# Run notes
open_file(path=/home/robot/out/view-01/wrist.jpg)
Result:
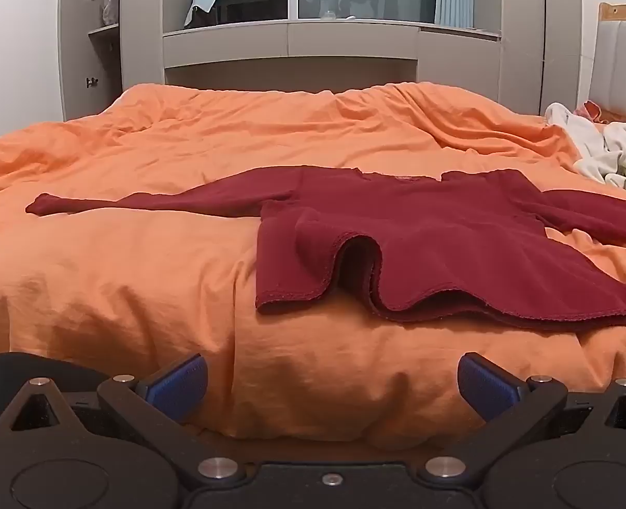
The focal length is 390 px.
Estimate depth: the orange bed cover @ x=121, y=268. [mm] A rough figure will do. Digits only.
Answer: 272
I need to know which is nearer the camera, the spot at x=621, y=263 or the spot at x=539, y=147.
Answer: spot at x=621, y=263
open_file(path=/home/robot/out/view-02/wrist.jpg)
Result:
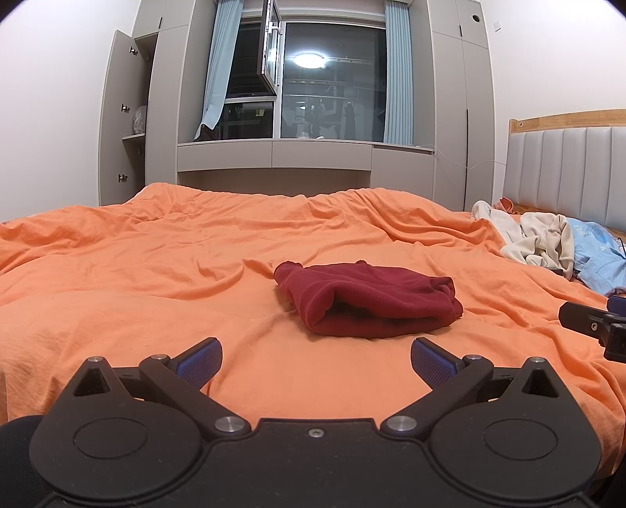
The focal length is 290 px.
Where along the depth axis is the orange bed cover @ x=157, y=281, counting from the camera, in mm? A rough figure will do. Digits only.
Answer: 514
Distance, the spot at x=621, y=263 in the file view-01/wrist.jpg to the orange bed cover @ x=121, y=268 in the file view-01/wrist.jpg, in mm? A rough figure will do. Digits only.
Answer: 473
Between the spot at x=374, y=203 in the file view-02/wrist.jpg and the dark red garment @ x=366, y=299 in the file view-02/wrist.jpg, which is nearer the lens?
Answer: dark red garment @ x=366, y=299 in the file view-02/wrist.jpg
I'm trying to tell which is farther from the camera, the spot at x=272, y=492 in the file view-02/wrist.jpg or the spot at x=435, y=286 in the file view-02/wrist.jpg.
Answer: spot at x=435, y=286 in the file view-02/wrist.jpg
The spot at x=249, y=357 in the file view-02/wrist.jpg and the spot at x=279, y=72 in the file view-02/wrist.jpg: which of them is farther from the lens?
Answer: spot at x=279, y=72 in the file view-02/wrist.jpg
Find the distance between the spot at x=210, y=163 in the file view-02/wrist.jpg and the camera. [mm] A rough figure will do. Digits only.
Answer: 1845
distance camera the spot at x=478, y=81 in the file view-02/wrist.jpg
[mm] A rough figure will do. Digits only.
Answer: 1674
